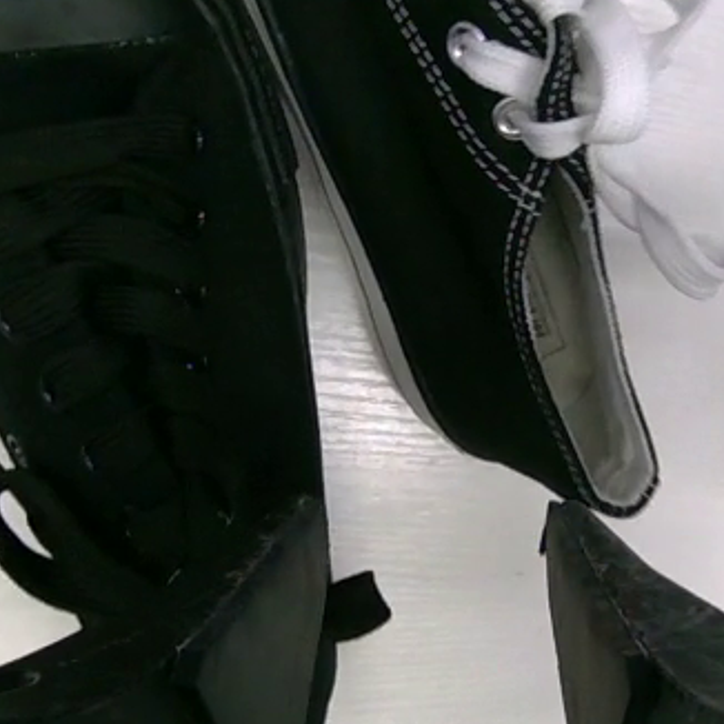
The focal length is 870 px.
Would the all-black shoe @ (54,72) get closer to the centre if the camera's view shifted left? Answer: Yes
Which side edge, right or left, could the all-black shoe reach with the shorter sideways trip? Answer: Left
